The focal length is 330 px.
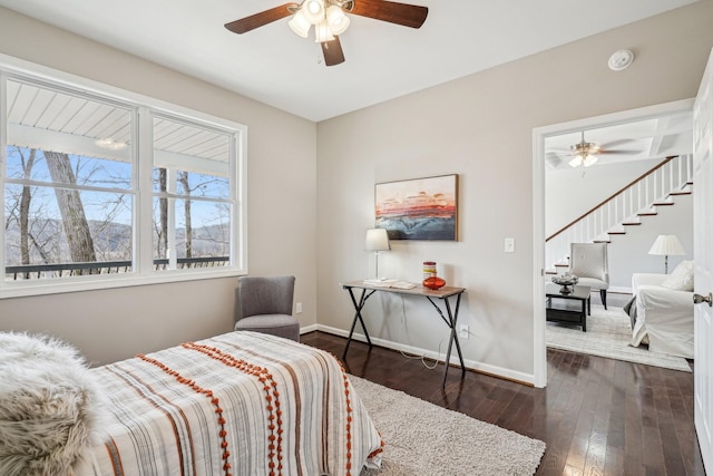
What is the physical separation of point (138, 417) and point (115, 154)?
8.08 feet

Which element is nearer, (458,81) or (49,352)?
(49,352)

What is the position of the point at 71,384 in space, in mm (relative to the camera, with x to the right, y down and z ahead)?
(-838, 430, 980)

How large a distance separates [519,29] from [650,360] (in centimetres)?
324

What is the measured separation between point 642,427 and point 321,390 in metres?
2.11

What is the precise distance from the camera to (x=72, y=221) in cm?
261

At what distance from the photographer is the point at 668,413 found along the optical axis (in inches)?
90.1

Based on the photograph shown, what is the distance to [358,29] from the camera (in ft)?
8.07

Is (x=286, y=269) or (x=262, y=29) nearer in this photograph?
(x=262, y=29)

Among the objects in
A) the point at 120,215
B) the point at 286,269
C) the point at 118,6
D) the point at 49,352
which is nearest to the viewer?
the point at 49,352

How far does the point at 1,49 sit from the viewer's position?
7.24 feet

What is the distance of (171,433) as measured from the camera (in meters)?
1.13

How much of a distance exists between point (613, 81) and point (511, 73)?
2.45 feet

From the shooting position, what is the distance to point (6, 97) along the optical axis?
2.31 meters

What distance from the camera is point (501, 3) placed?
2.18 m

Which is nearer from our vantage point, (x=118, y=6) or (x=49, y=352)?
(x=49, y=352)

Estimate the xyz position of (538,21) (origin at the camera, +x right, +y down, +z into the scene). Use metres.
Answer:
(1.29, -1.53, 2.36)

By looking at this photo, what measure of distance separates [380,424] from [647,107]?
2819 millimetres

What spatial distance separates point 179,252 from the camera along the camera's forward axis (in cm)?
320

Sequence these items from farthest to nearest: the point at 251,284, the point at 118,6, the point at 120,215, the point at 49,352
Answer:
the point at 251,284, the point at 120,215, the point at 118,6, the point at 49,352

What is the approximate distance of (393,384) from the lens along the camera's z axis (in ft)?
9.18

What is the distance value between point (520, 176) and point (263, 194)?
2.63 m

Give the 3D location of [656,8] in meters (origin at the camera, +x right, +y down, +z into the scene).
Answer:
(1.99, -1.52, 2.21)
